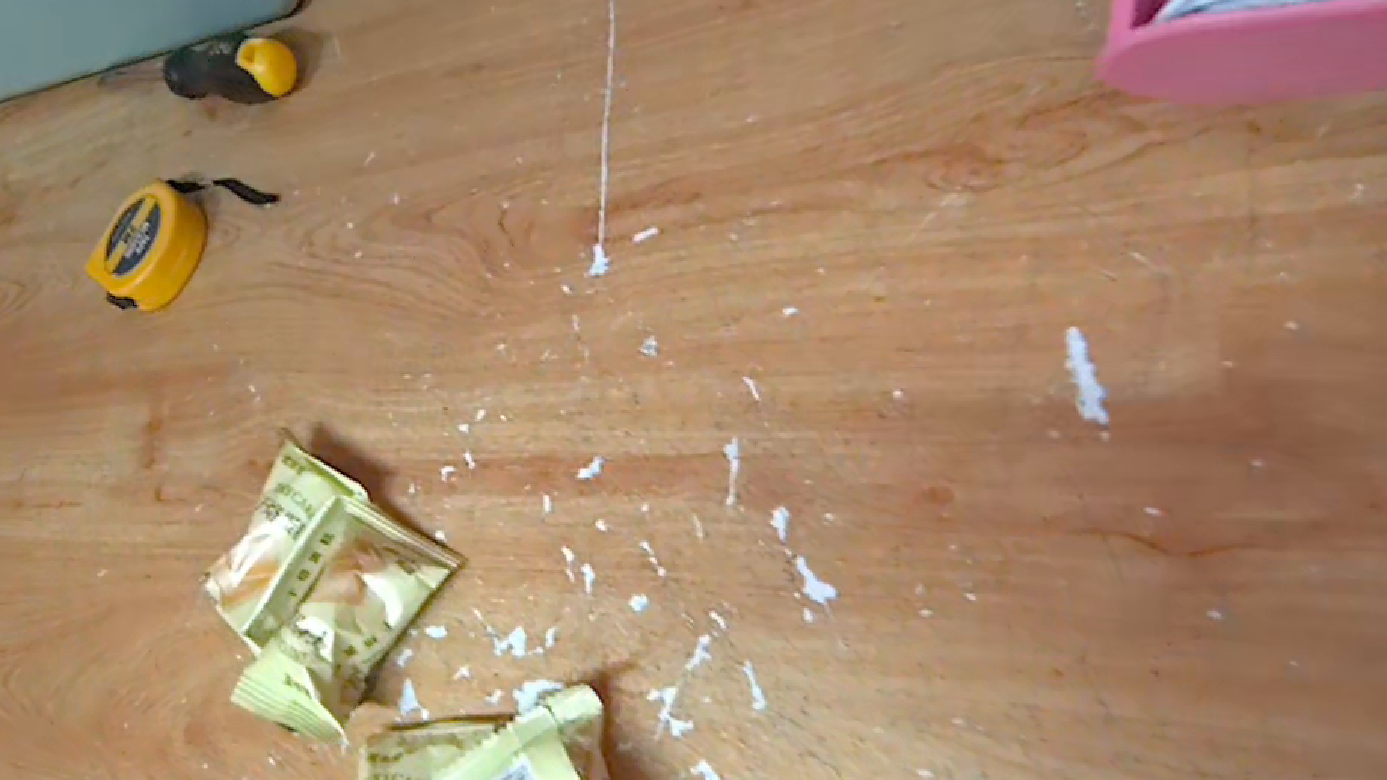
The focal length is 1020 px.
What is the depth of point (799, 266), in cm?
32.6
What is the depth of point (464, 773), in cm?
30.3
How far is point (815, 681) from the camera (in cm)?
28.4
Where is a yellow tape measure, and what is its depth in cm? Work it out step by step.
Pixel: (151, 246)
Endpoints: (115, 303), (185, 195)
Size in the image = sqrt((185 - 115)^2 + (303 - 195)^2) = 129 px
Real size: about 6.0 cm
Depth = focal length * real size / size in the image = 1020 * 6.0 / 129 = 47.4 cm
